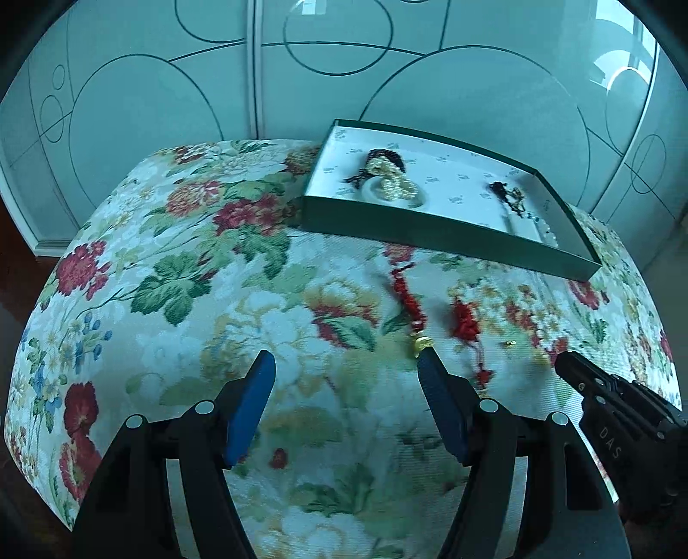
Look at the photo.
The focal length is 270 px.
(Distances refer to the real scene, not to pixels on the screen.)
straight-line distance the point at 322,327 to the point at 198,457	11.7 cm
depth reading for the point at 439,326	17.3 cm
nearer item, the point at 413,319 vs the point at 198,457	The point at 198,457
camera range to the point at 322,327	16.4 cm
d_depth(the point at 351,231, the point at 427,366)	10.4 cm
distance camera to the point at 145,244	19.5 cm
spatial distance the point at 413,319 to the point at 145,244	24.4 cm
